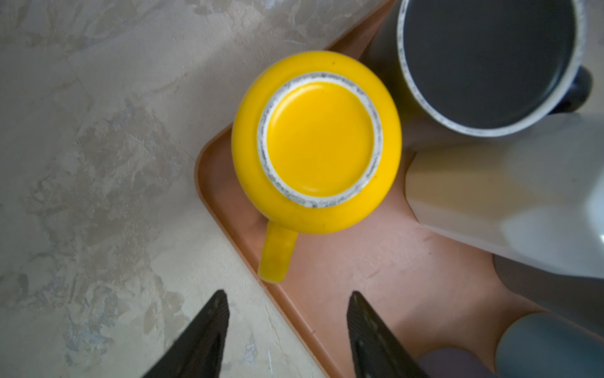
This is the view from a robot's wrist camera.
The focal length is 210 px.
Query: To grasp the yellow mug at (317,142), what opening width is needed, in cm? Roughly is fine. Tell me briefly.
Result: The yellow mug at (317,142) has a width of 7 cm.
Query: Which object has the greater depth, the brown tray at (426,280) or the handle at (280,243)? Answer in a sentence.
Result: From the camera's viewpoint, the farther of the brown tray at (426,280) and the handle at (280,243) is the brown tray.
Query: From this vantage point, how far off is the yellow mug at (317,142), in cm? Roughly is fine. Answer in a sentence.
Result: Measured from the camera, the yellow mug at (317,142) is 9 cm away.
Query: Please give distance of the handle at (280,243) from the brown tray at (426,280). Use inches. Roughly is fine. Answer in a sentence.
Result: Taking depth into account, the handle at (280,243) and the brown tray at (426,280) are 6 in apart.
